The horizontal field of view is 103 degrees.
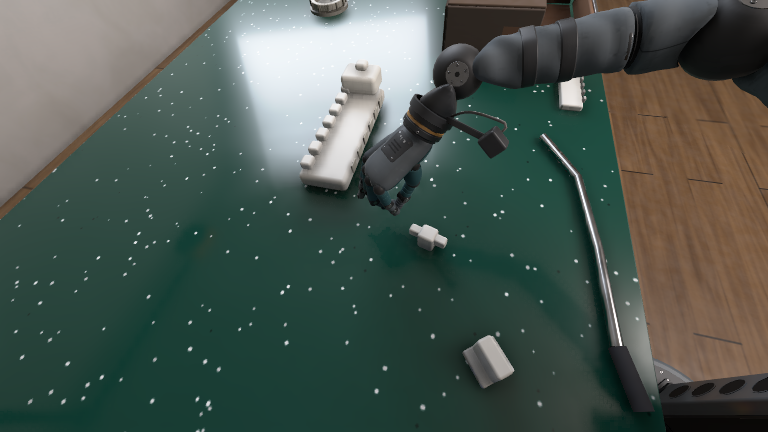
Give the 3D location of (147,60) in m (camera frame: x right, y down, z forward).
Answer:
(-1.790, -1.177, 2.310)

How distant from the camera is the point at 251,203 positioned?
1.997 ft

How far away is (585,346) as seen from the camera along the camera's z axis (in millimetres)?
425

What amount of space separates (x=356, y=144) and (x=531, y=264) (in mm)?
397

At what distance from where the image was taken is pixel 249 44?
95.4cm

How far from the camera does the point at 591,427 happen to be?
1.233ft

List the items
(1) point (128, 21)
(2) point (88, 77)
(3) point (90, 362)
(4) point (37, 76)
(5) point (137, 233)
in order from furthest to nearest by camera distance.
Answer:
1. (1) point (128, 21)
2. (2) point (88, 77)
3. (4) point (37, 76)
4. (5) point (137, 233)
5. (3) point (90, 362)

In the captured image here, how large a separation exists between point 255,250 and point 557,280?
1.671 feet

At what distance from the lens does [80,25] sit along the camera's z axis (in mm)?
1889

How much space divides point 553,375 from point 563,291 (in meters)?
0.124

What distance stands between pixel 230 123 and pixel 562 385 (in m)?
0.836

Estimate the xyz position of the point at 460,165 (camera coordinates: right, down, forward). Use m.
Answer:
(0.155, -0.103, 0.620)

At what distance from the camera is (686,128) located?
1.618 m

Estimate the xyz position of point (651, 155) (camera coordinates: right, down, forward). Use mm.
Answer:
(1348, -305, 1538)

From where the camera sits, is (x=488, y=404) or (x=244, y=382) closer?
(x=488, y=404)

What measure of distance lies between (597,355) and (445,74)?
0.423 m

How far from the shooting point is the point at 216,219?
59.4cm

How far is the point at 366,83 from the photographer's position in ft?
2.247

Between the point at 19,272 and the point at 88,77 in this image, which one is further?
the point at 88,77

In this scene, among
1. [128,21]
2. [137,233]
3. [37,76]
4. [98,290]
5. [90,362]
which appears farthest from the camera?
[128,21]

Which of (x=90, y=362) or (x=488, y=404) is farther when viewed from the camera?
(x=90, y=362)

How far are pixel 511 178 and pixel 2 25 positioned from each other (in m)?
2.601

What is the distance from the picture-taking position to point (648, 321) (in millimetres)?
1123
